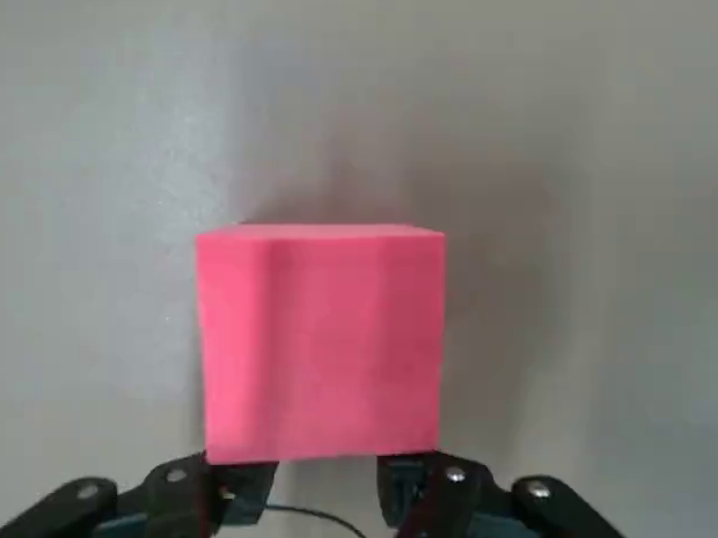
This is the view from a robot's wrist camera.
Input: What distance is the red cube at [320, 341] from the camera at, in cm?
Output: 11.2 cm
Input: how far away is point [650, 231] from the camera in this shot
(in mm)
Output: 186 mm
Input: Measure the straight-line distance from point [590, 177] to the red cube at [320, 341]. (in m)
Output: 0.135 m
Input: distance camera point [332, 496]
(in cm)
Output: 18.8 cm
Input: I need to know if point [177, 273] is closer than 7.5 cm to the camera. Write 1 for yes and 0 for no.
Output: 0
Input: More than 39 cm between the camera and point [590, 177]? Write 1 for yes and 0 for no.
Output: 0
